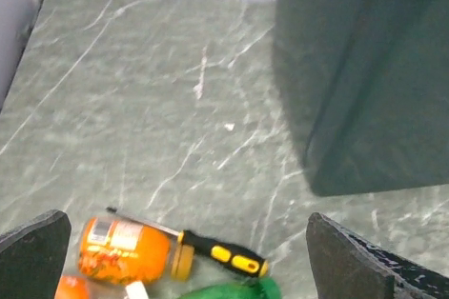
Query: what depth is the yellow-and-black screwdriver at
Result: Approx. 44.5 centimeters
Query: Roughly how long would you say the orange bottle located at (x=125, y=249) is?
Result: Approx. 11.6 centimeters
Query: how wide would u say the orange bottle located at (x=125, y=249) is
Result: Approx. 6.1 centimeters
